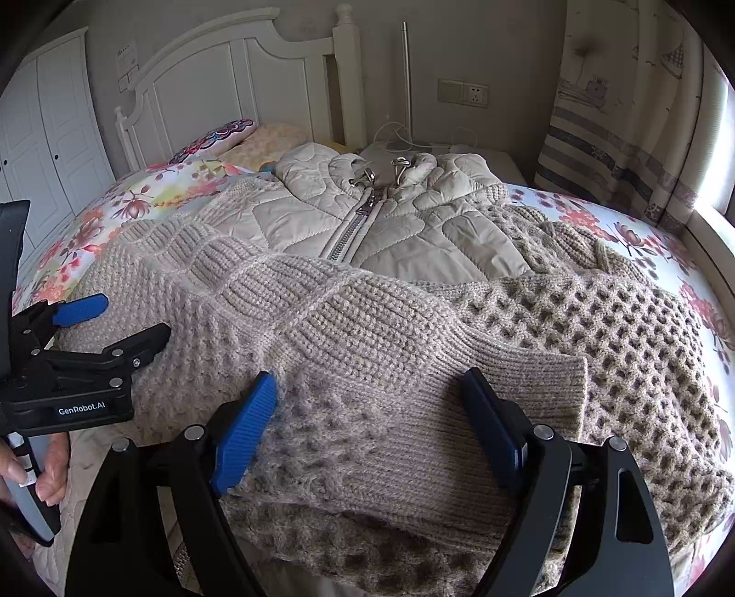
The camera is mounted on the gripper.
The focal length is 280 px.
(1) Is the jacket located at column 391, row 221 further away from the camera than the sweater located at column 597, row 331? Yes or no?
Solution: yes
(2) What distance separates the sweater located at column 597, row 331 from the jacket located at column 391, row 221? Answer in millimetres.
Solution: 167 millimetres
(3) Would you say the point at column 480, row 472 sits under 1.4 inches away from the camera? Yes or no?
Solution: no
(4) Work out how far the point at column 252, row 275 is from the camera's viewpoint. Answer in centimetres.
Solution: 15.1 centimetres
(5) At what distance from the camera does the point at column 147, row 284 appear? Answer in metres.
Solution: 0.161 metres
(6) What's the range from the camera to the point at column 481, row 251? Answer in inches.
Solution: 6.9 inches
